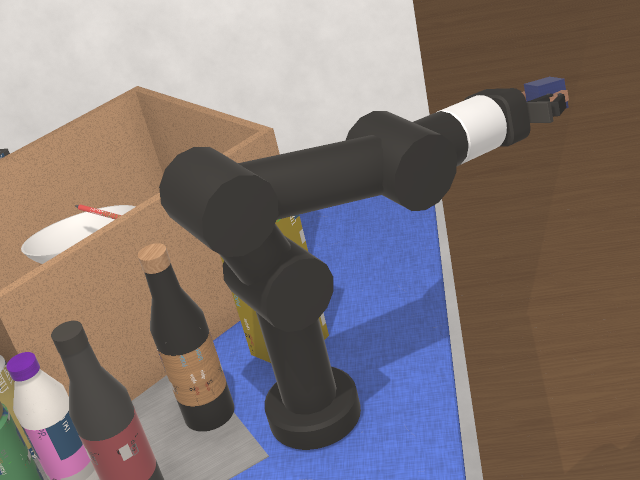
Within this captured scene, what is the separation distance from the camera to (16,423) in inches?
41.90

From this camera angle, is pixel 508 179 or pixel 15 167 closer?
pixel 15 167

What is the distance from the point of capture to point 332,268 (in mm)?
1301

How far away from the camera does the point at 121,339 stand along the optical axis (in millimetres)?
1115

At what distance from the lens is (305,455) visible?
3.366 ft

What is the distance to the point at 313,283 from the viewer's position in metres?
0.94

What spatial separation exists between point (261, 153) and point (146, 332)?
260mm

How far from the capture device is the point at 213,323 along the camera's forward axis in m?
1.21

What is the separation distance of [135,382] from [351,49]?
0.60 m

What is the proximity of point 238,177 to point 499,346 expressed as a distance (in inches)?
63.87

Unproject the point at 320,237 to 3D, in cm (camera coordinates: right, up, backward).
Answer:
(0.1, 0.4, -137.0)

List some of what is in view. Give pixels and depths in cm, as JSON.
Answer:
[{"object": "bottle", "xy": [185, 346], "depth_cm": 101.6}]

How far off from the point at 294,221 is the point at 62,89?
0.59 metres

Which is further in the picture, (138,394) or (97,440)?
(138,394)

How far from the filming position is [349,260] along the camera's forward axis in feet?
4.29

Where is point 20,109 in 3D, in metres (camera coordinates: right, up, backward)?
(-0.472, 0.205, -1.504)

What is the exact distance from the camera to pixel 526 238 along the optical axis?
268.9 cm

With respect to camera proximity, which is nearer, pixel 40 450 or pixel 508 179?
pixel 40 450
